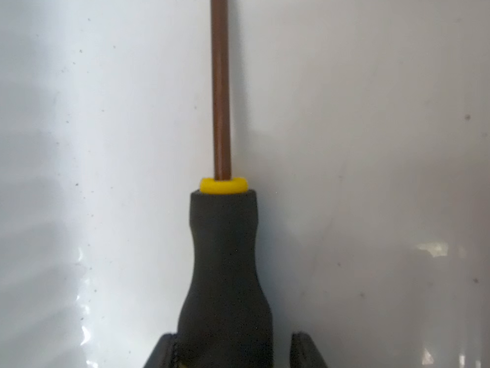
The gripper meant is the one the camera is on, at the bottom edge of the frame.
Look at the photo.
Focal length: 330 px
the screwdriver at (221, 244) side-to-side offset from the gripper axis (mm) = 4 to the left
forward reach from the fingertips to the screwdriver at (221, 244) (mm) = 7
